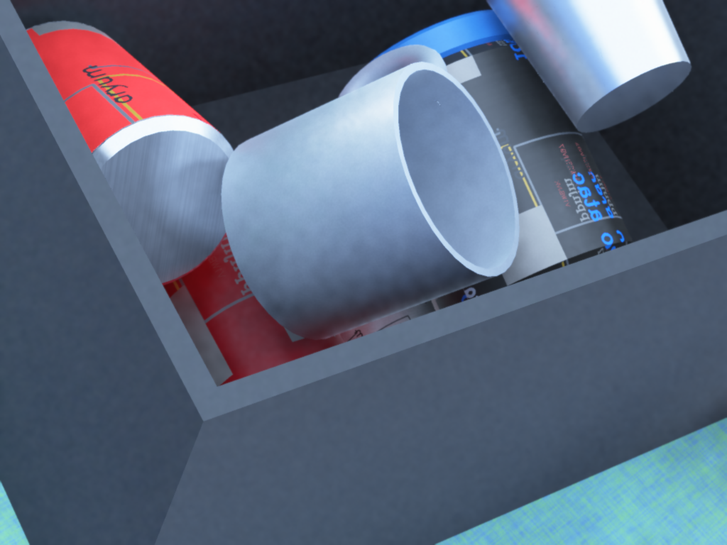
From where the camera stands, is pixel (101, 488) or pixel (723, 80) closer?

pixel (101, 488)

How much distance separates the camera from the mug @ (359, 204), in millimeters? A rough figure will do.

546mm

How far into the scene is pixel (86, 525), counting from the camera, in millimeters? A rough figure will do.

544mm

Is pixel (344, 429) nearer than 300mm to the camera or not? Reply YES or NO.

NO

If I'm looking through this camera, how far away is pixel (306, 477), in millimeters? A rough figure will do.

505mm

Can you tell how far pixel (460, 40) is from the camera, in millimeters? A rough figure will do.

637mm

